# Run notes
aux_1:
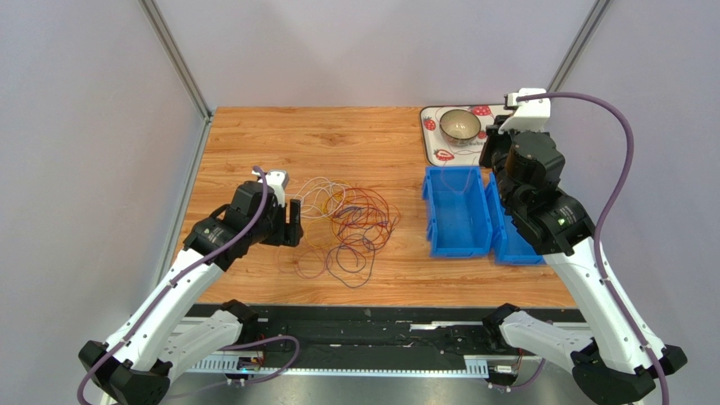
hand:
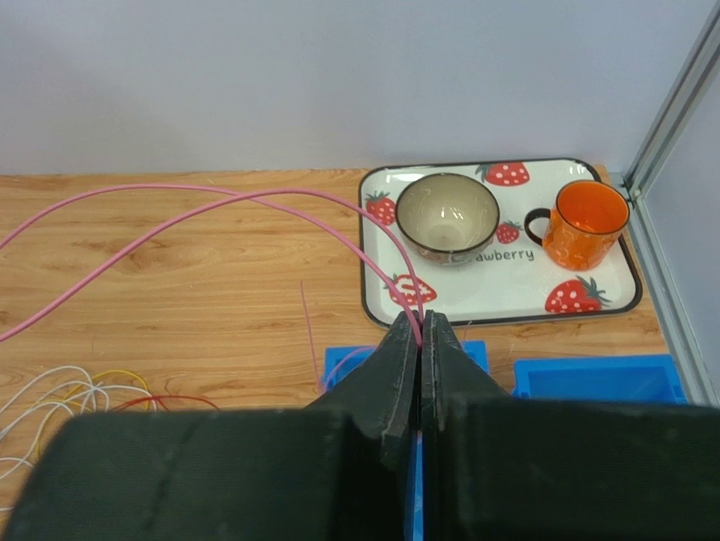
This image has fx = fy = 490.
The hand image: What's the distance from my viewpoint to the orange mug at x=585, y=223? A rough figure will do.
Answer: 62cm
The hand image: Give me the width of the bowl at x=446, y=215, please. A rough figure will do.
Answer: 13cm
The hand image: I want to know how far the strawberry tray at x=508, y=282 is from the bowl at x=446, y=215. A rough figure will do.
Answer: 12cm
